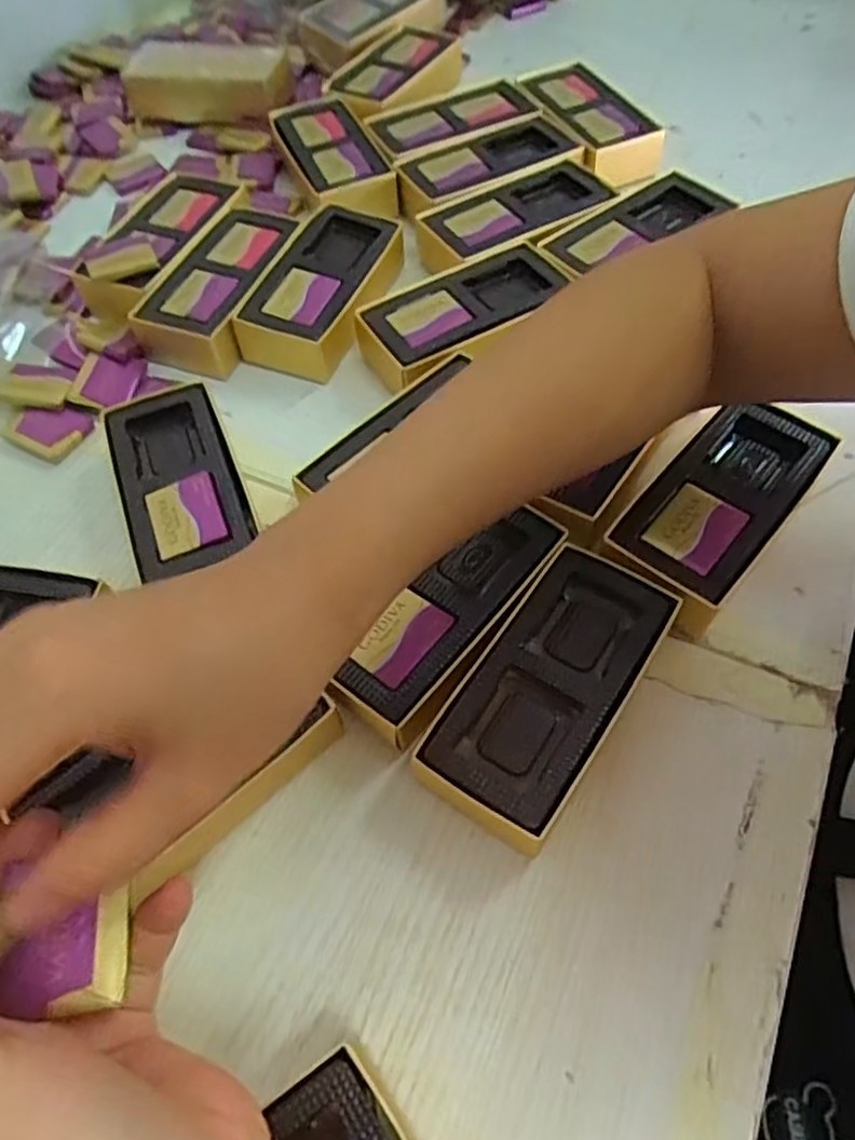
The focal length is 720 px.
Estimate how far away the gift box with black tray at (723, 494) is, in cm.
33.0
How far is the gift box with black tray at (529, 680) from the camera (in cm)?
29.0
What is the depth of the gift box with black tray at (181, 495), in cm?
35.4
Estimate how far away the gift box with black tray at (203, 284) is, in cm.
43.5
